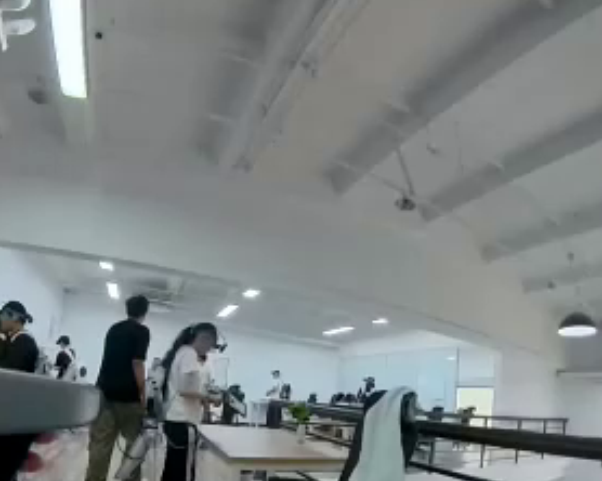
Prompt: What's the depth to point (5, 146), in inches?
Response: The depth is 111.9 inches.

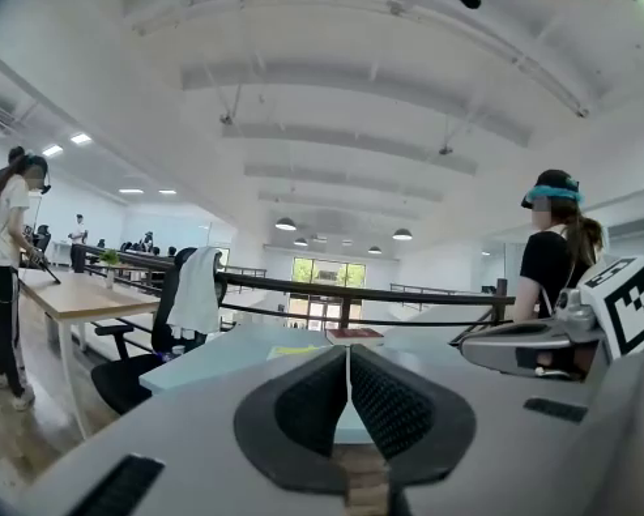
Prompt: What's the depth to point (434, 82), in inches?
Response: The depth is 72.9 inches.

